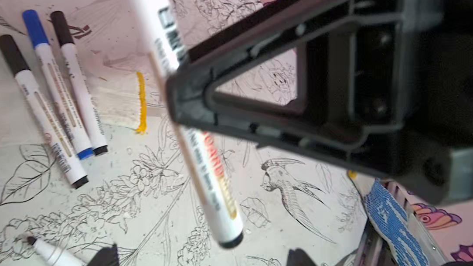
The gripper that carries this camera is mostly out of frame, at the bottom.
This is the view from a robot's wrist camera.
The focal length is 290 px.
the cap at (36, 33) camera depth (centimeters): 26.8
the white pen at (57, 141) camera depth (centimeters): 24.2
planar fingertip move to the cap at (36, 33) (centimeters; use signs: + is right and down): [-15.2, -1.6]
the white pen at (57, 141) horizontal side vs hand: left
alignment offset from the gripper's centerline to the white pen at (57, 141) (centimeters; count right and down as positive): [-12.1, 5.0]
